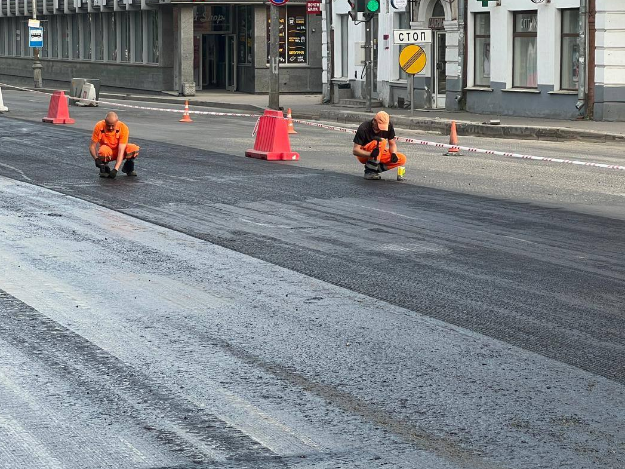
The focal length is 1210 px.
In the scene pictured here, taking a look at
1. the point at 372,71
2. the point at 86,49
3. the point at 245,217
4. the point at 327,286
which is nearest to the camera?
the point at 327,286

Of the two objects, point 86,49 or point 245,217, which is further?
point 86,49

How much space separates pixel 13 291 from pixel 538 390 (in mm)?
4133

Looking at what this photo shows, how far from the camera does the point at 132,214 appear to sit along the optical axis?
513 inches

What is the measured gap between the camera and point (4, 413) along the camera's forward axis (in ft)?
18.8

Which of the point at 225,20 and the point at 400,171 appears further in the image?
the point at 225,20

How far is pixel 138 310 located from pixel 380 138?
30.2ft

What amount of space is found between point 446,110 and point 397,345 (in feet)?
89.3

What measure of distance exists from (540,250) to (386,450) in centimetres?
579

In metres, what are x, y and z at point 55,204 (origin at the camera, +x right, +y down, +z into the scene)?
(-2.92, -0.34, 13.69)

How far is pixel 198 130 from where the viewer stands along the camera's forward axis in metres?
26.7

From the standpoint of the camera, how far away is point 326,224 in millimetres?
12379

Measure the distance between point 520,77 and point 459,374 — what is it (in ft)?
84.4

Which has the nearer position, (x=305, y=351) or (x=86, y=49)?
(x=305, y=351)

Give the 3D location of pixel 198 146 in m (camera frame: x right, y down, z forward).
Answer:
(-2.10, -1.61, 22.21)

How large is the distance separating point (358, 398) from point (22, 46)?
6740 centimetres

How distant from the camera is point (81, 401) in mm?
5952

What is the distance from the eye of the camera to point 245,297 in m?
8.67

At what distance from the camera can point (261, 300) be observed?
8.57 m

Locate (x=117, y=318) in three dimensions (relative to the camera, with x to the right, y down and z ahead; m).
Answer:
(-1.28, 0.55, 7.92)

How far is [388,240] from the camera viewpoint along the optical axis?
1133cm

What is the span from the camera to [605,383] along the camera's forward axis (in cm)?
642

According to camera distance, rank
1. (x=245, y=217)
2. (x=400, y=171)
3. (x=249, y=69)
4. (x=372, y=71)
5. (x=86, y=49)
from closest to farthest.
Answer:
(x=245, y=217)
(x=400, y=171)
(x=372, y=71)
(x=249, y=69)
(x=86, y=49)
